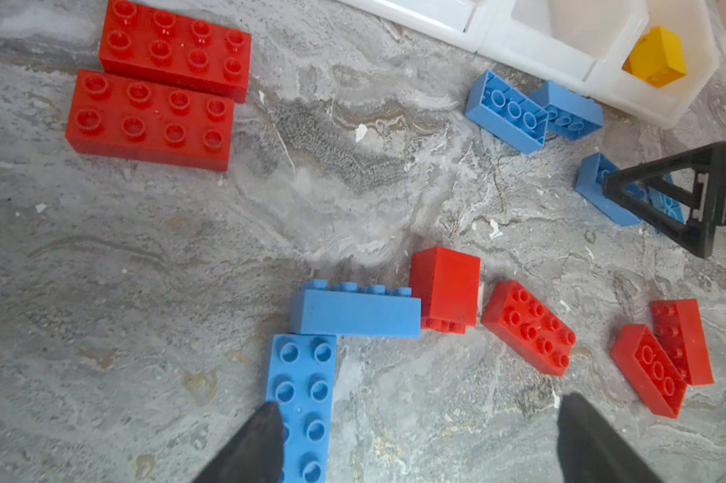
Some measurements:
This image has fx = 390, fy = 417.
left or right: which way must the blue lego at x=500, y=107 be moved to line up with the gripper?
left
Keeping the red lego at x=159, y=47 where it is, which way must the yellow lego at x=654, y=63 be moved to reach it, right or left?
left
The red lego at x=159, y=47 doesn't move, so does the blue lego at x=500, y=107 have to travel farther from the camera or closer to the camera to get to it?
closer
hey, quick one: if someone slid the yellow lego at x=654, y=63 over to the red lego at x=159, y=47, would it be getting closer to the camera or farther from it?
closer
